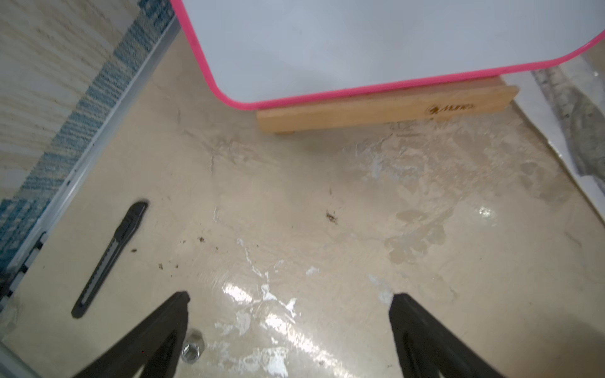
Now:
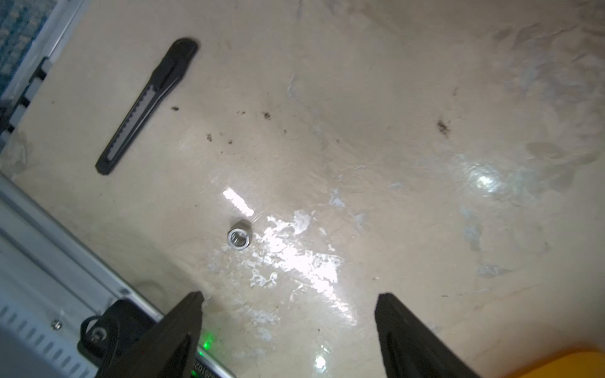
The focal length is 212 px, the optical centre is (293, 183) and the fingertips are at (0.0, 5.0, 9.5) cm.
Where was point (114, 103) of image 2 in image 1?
[89, 257]
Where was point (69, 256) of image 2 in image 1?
out of view
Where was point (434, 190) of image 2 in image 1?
[342, 267]
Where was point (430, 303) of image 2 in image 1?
[380, 376]
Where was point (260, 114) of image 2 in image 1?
[196, 239]
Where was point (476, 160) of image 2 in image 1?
[365, 235]
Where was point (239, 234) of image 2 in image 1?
[191, 347]
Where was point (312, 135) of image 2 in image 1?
[237, 246]
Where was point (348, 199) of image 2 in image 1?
[277, 291]
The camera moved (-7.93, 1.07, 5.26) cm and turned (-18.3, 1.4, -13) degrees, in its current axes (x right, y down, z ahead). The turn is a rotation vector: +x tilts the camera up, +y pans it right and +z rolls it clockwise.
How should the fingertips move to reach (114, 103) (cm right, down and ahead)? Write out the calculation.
In image 1: (89, 257)
Lens distortion: small, but non-square pixels can throw off triangulation
Estimated depth ≈ 16.5 cm
Right of the camera ≈ -13.9 cm
Down from the camera ≈ -5.8 cm
Offset = (right, down, depth) − fingertips = (-13.9, -5.8, 16.5) − (0.0, 5.0, 9.5) = (-13.9, -10.8, 7.0) cm
Between the fingers? no
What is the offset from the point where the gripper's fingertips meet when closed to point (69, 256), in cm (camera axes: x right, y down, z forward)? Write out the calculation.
In image 1: out of view, so can't triangulate
Estimated depth ≈ 19.3 cm
Right of the camera ≈ -20.4 cm
Down from the camera ≈ 6.3 cm
Offset = (right, down, depth) − fingertips = (-20.4, 6.3, 19.3) − (0.0, 5.0, 9.5) = (-20.4, 1.3, 9.8) cm
Between the fingers? no
